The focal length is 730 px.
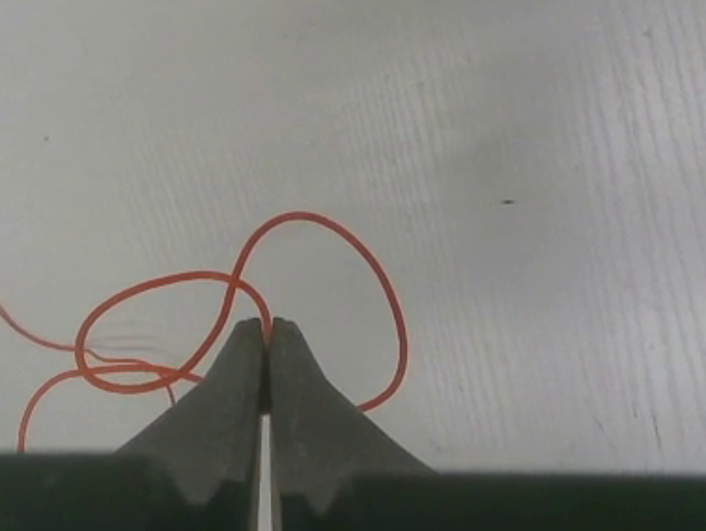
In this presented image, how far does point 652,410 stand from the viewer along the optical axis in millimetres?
301

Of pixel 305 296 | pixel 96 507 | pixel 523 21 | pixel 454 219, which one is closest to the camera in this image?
pixel 96 507

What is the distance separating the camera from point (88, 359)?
0.358m

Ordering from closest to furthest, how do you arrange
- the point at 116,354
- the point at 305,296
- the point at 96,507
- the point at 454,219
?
the point at 96,507, the point at 454,219, the point at 305,296, the point at 116,354

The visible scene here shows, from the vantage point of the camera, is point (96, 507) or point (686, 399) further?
point (686, 399)

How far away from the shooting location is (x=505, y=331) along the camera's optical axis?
1.005ft

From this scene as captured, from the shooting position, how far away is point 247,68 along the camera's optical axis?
30.4 cm

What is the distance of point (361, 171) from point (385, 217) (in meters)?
0.022

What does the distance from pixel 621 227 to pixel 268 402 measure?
0.219 meters

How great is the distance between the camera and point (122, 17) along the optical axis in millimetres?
311

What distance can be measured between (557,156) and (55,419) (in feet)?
0.916

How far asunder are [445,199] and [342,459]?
228 millimetres

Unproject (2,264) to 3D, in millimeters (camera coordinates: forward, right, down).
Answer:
(357, -180, 0)

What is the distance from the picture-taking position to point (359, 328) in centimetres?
32.0

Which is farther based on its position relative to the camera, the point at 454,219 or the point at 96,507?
the point at 454,219

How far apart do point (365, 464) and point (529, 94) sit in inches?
10.54

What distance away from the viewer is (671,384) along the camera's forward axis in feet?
0.974

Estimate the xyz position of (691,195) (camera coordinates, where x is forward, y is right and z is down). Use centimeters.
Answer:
(27.9, 12.2, -2.6)

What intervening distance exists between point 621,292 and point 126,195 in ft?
0.709

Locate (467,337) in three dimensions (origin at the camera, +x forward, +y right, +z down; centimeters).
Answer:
(31.1, 4.7, 3.0)

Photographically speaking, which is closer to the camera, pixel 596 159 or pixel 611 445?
pixel 596 159

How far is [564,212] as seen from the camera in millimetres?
290

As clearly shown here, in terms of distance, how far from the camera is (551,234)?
0.962 feet
